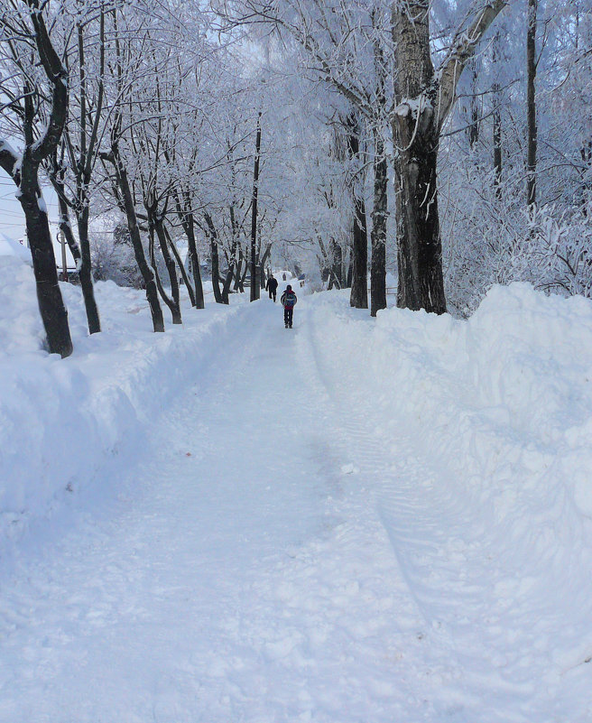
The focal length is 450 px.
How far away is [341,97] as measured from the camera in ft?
41.3

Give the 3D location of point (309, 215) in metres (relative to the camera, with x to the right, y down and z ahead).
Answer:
(0.74, -7.76, 24.03)

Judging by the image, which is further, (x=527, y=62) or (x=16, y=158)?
(x=527, y=62)

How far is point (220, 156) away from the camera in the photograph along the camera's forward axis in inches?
653

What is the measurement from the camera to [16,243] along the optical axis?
28172mm

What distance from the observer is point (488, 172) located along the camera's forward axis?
458 inches

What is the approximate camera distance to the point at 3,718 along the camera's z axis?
204cm

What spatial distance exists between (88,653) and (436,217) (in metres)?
7.27

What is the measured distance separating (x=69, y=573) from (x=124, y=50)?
12.4 m

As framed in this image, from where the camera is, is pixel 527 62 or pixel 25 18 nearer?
pixel 25 18

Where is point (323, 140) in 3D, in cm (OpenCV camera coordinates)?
(98, -784, 1605)

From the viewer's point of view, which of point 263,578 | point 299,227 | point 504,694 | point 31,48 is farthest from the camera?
point 299,227

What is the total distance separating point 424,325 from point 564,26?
27.7ft

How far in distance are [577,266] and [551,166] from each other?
7.35 meters

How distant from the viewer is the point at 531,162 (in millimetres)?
12656

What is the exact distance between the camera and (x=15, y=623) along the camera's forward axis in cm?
265

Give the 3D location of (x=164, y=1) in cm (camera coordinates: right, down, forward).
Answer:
(-251, -688, 864)

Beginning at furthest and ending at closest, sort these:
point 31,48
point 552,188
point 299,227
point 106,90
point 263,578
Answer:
point 299,227 → point 552,188 → point 106,90 → point 31,48 → point 263,578

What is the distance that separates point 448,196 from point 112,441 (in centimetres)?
988

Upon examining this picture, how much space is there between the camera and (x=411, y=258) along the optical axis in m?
7.79

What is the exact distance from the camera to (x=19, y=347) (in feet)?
27.8

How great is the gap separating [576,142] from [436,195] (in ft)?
28.7

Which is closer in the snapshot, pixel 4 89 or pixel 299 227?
pixel 4 89
